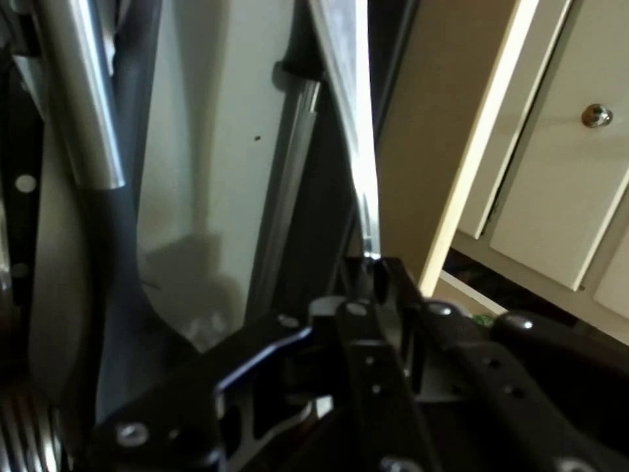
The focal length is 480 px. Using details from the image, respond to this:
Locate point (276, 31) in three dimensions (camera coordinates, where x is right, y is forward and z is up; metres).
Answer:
(-0.019, 0.233, 0.099)

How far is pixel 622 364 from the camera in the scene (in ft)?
0.354

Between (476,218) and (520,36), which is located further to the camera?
(476,218)

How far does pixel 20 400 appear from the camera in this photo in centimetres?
21.4

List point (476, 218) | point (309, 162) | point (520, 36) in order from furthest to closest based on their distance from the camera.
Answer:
point (476, 218) → point (309, 162) → point (520, 36)

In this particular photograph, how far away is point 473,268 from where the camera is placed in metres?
0.818

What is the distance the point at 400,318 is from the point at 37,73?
0.155 m

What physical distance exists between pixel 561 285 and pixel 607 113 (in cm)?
23.6

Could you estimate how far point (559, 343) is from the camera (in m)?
0.115

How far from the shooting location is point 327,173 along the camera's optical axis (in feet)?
0.833

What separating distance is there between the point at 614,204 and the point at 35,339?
676 millimetres

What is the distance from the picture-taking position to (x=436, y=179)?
0.723 feet

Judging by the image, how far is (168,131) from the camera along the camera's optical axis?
22.2 centimetres

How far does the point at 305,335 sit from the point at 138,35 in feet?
0.468

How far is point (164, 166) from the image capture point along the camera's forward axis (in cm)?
22.7

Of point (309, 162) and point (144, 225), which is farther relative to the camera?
point (309, 162)

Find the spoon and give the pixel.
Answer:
(362,130)

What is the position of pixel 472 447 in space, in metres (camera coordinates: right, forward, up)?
(0.027, 0.086, -0.037)
